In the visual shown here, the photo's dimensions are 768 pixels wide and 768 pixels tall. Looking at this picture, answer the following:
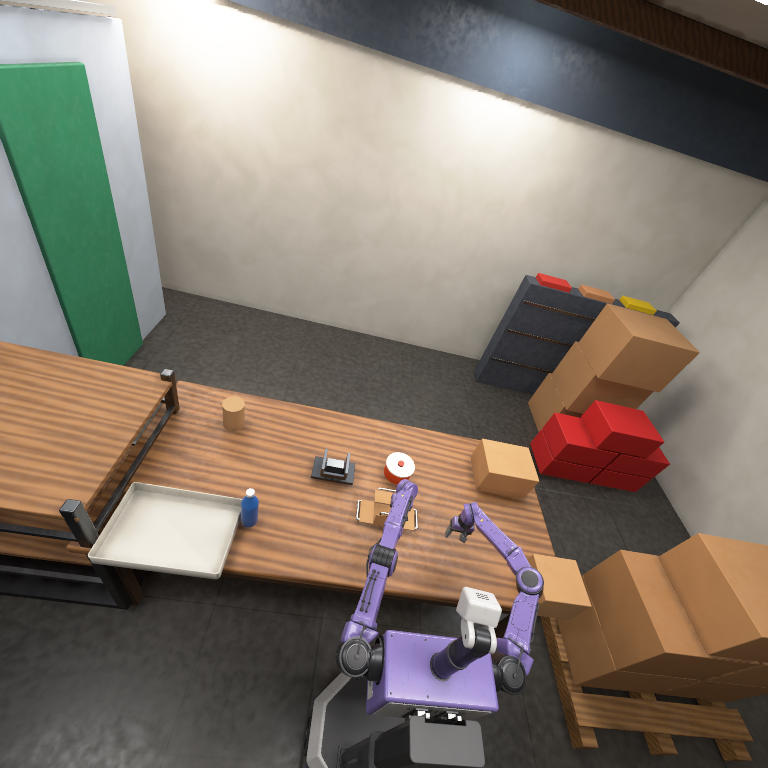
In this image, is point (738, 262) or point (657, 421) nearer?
point (738, 262)

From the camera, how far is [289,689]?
192.5 centimetres

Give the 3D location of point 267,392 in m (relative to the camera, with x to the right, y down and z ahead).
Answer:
(-1.038, 0.076, 3.367)

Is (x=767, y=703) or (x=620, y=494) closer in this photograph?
(x=767, y=703)

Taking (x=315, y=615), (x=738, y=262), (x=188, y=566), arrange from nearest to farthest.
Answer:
(x=188, y=566), (x=315, y=615), (x=738, y=262)

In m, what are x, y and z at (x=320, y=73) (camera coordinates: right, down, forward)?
(-0.483, -2.361, 2.873)

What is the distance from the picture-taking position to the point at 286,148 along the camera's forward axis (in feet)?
10.52

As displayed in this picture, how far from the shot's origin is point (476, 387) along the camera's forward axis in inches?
165.07

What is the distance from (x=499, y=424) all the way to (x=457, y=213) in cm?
207.8

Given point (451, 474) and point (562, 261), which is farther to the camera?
point (562, 261)

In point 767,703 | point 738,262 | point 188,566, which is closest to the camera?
point 188,566

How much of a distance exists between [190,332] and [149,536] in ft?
8.47

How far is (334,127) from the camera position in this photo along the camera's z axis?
3.10 metres

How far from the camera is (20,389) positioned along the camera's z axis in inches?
64.61

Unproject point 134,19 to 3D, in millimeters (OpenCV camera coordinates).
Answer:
(-1789, -2613, 2709)

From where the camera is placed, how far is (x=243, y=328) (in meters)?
3.94

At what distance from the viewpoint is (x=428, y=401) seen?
12.531 feet

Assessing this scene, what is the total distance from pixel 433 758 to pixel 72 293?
298.4 cm

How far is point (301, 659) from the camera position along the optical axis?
202.7 cm

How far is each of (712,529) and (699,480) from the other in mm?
417

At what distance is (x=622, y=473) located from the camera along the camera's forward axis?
10.989 feet

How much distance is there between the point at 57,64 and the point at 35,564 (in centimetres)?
260.0

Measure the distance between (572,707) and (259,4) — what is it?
479.6cm
